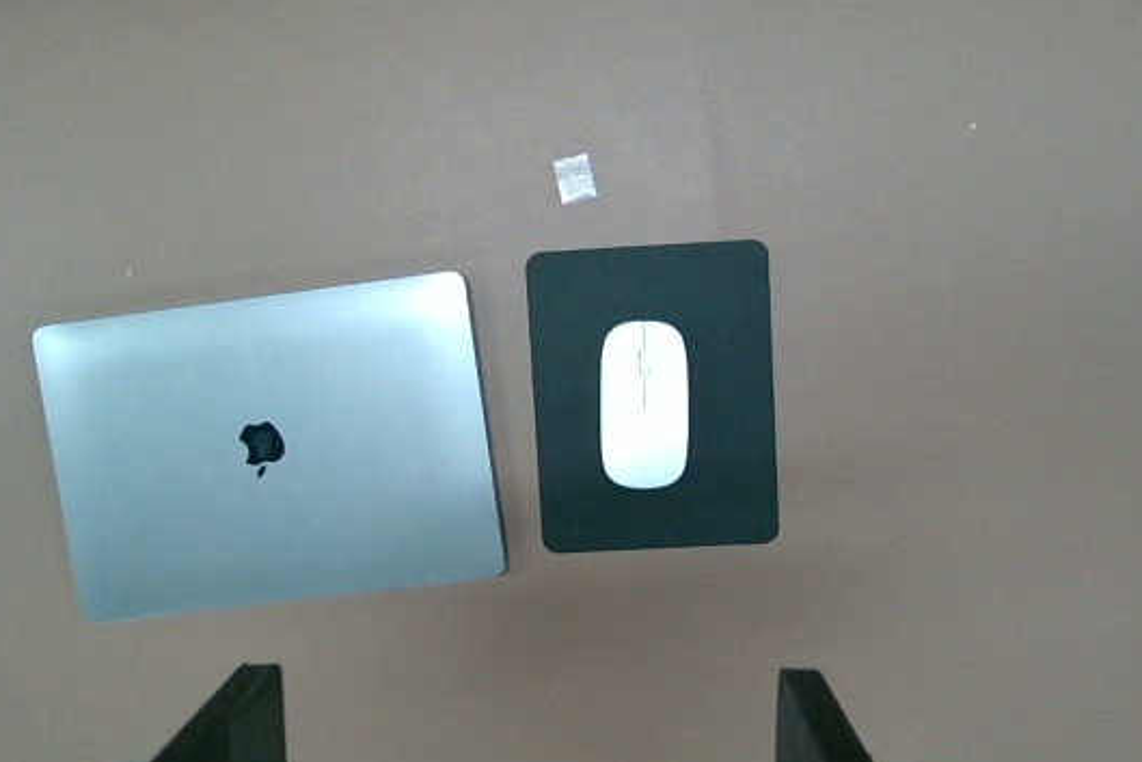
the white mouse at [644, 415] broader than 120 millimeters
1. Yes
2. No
2.
